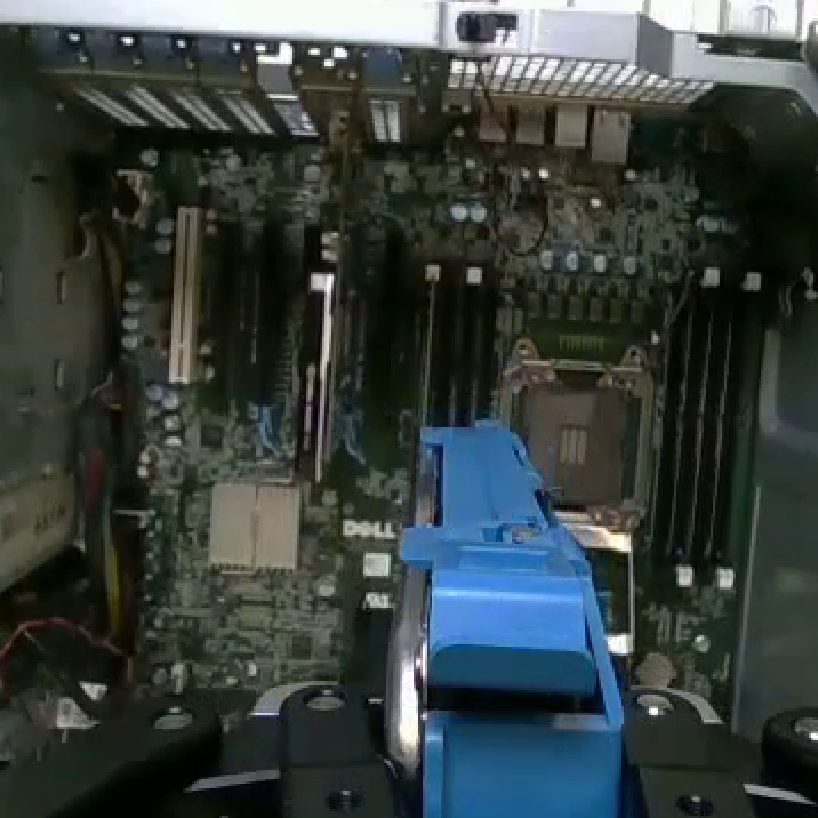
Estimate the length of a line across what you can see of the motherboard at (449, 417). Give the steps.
Real span ~ 31.0 cm
Opposite edges: (143, 422), (749, 413)
Span in the image = sqrt((749 - 143)**2 + (422 - 413)**2) = 606 px
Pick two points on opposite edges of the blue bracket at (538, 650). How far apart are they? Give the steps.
Real span ~ 2.1 cm
Opposite edges: (428, 658), (606, 646)
Span in the image = sqrt((606 - 428)**2 + (658 - 646)**2) = 178 px
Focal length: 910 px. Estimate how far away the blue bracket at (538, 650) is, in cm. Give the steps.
Depth = focal length * real span / span in the image = 910 * 2.1 / 178 = 10.7 cm
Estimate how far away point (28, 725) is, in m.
0.391
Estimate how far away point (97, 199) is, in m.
0.422
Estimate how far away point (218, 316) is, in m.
0.458
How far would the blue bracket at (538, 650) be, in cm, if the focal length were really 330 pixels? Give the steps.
Depth = focal length * real span / span in the image = 330 * 2.1 / 178 = 3.9 cm
